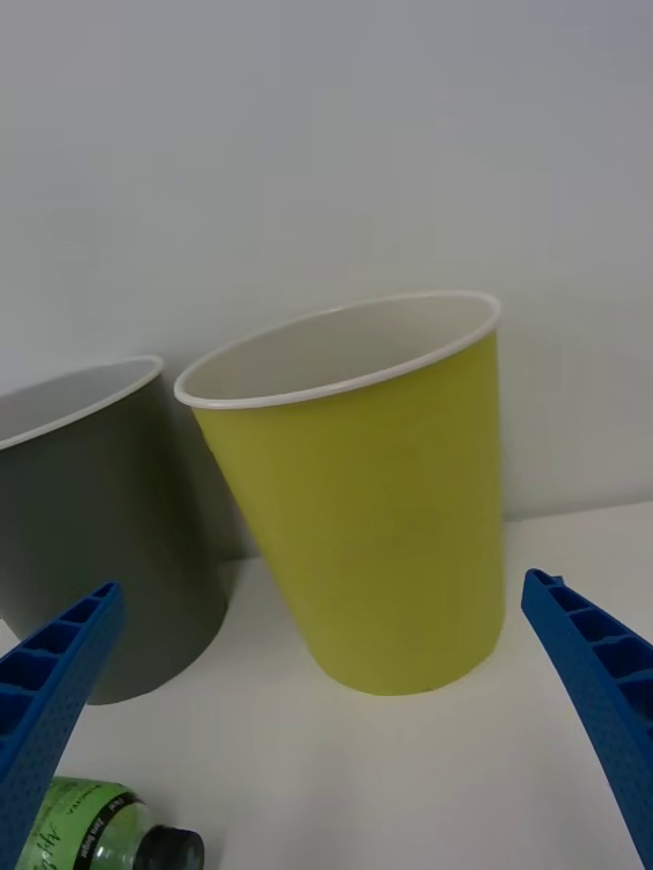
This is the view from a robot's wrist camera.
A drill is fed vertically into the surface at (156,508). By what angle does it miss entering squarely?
83°
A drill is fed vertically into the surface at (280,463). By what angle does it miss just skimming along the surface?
8°
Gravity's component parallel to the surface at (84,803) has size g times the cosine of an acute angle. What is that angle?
78°
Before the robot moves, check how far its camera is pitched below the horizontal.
22°
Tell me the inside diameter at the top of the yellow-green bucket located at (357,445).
19 cm
